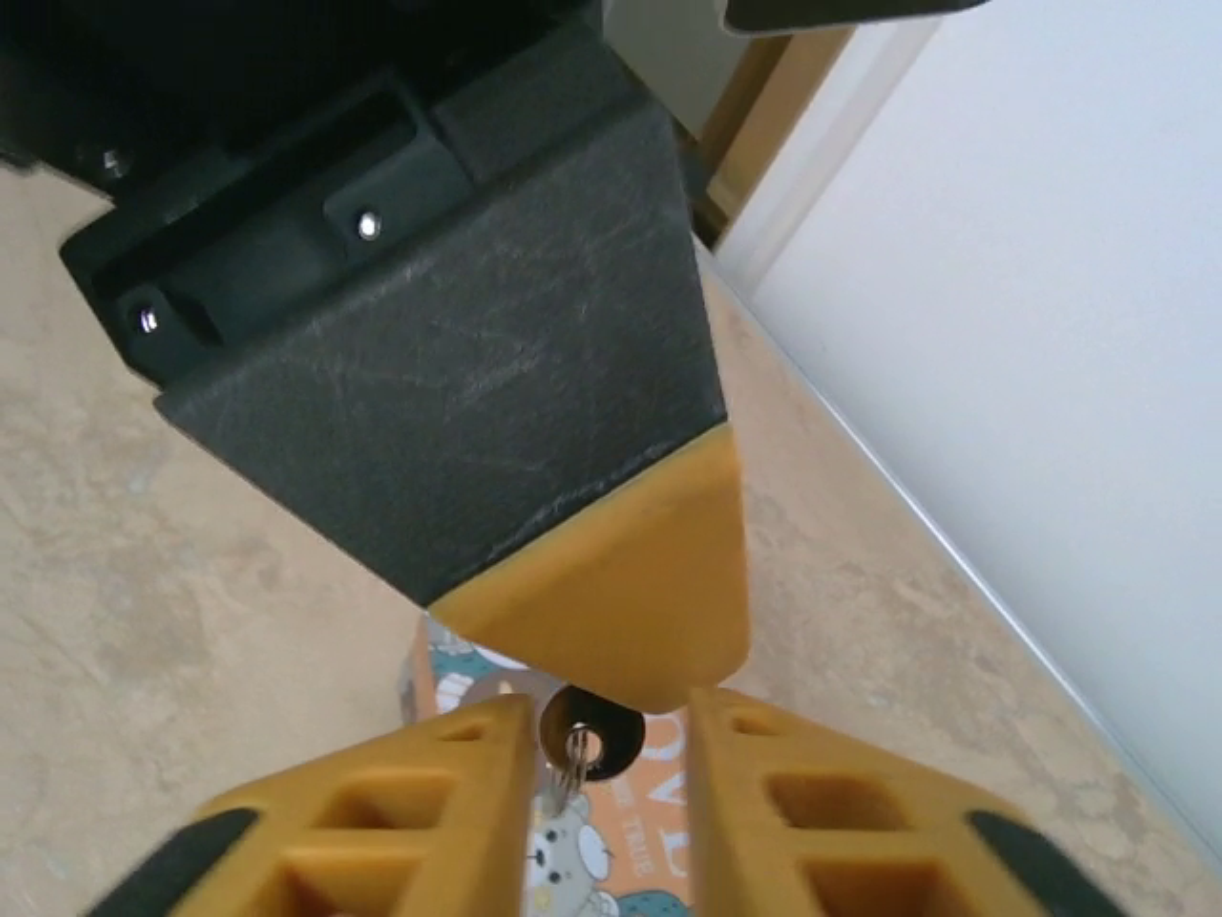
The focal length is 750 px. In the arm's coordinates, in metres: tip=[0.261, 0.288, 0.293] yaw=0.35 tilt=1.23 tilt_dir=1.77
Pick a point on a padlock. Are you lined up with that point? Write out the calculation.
Padlock: at (590, 736)
Where the gripper would land if it went straight down: (612, 725)
Error right in the picture ≈ 0.002 m
Error up in the picture ≈ 0.002 m
Picture right, in the arm's axes = (cos(yaw), sin(yaw)) = (cos(0.35), sin(0.35)) = (0.939, 0.343)
Picture up, in the arm's axes = (-sin(yaw), cos(yaw)) = (-0.343, 0.939)
Move = error right × picture right + error up × picture up = 0.002 × (0.939, 0.343) + 0.002 × (-0.343, 0.939) = (0.001, 0.003) m
Goal = tip + move = (0.261, 0.288) + (0.001, 0.003) = (0.262, 0.291) m
Distance to move = √(0.001² + 0.003²) = 0.003 m
Lined up (within 0.02 m)? 0.003 < 0.02, so yes
